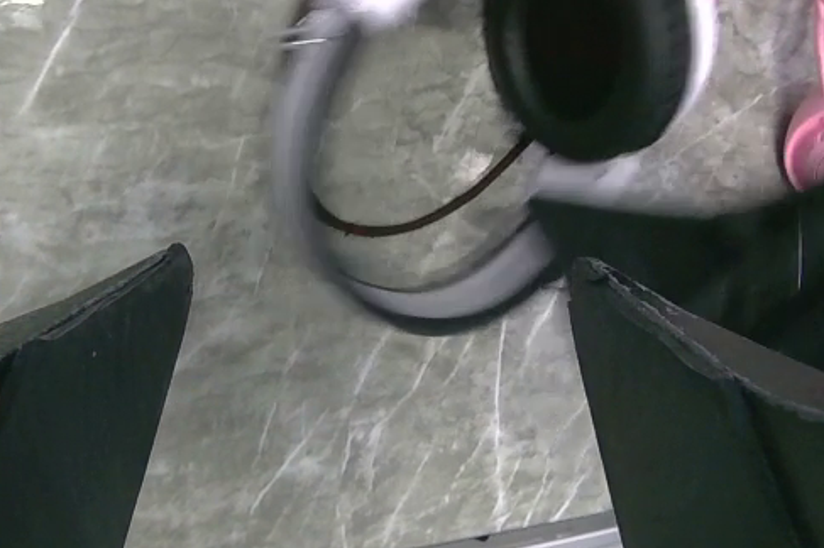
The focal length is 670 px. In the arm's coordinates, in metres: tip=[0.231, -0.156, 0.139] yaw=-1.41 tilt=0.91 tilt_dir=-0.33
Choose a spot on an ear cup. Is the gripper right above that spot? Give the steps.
Ear cup: at (586, 38)
Going straight down, the gripper lands at: (219, 203)
Gap right in the image ≈ 0.124 m
Gap up in the image ≈ 0.065 m
Image right, in the arm's axes = (cos(yaw), sin(yaw)) = (cos(-1.41), sin(-1.41)) = (0.160, -0.987)
Image up, in the arm's axes = (-sin(yaw), cos(yaw)) = (0.987, 0.160)
Move = gap right * image right + gap up * image up = 0.124 * (0.160, -0.987) + 0.065 * (0.987, 0.160) = (0.084, -0.112) m
Goal = tip + move = (0.231, -0.156) + (0.084, -0.112) = (0.315, -0.268) m
Distance to move = sqrt(0.084^2 + (-0.112)^2) = 0.140 m
Lined up (within 0.02 m)? 0.140 >= 0.02, so no
